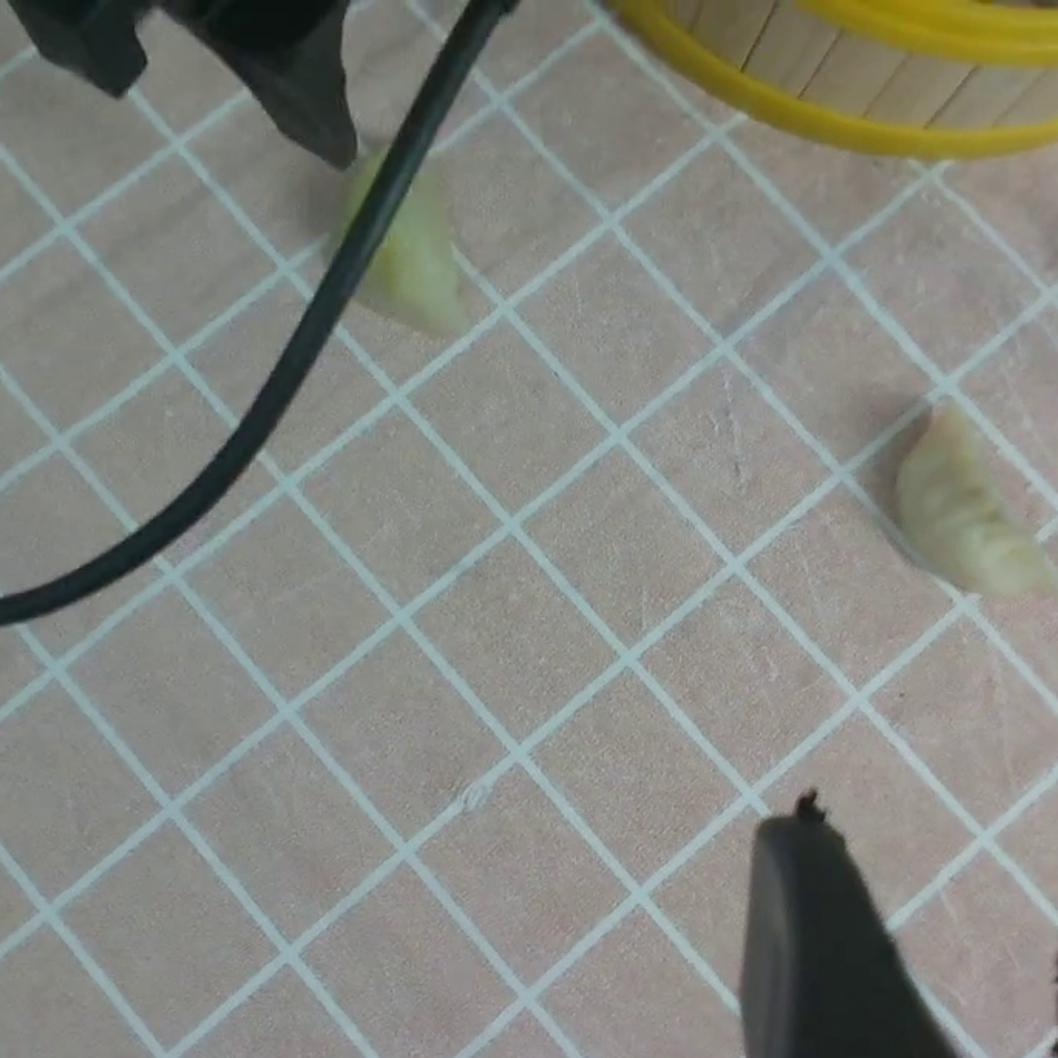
I'd like the distance from the camera to the dumpling at [975, 545]. Answer in meters. Digits only.
Answer: 0.378
Looking at the dumpling at [975, 545], how wide is it in meters? Digits only.
Answer: 0.026
The length of the dumpling at [975, 545] is what in meters? Digits only.
Answer: 0.048
